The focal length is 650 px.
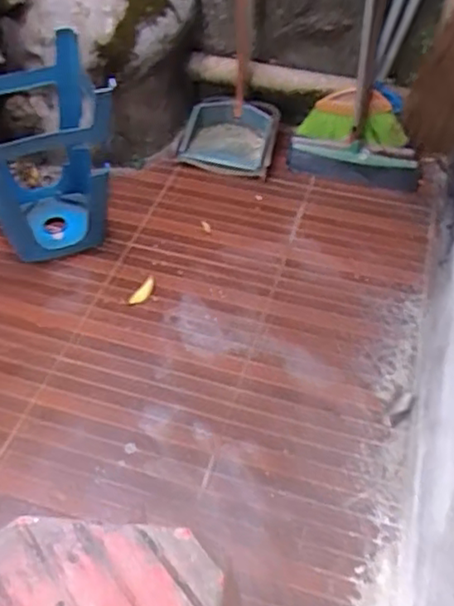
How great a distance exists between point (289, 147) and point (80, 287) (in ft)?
2.434

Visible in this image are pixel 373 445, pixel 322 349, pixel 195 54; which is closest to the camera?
pixel 373 445

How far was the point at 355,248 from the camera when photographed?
1.680 meters

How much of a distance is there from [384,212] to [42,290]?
0.906m

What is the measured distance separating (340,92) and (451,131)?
353 mm

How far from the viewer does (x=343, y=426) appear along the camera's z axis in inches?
52.36

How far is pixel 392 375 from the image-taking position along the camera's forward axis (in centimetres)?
142.2

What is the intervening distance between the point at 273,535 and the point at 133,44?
1.175 meters

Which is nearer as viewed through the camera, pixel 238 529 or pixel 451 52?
pixel 238 529

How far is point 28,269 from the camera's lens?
5.342 feet

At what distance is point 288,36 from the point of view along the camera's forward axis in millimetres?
1792

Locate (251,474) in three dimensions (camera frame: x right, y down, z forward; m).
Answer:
(0.047, 0.327, 1.271)

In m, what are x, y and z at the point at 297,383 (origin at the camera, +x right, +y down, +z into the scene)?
(0.149, 0.170, 1.401)

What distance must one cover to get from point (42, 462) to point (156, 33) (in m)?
1.079

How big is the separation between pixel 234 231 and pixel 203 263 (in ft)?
0.451

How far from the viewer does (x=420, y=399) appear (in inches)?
51.43

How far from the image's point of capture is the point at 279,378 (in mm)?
1412

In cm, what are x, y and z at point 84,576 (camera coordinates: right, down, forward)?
(-15.1, 28.7, 70.3)

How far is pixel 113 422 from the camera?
4.419 feet

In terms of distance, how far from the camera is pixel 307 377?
140.7 centimetres

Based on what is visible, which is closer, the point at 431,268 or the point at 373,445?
the point at 373,445

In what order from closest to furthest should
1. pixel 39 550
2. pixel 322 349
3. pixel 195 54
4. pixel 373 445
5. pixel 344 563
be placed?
pixel 39 550
pixel 344 563
pixel 373 445
pixel 322 349
pixel 195 54

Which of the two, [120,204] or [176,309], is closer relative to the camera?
[176,309]
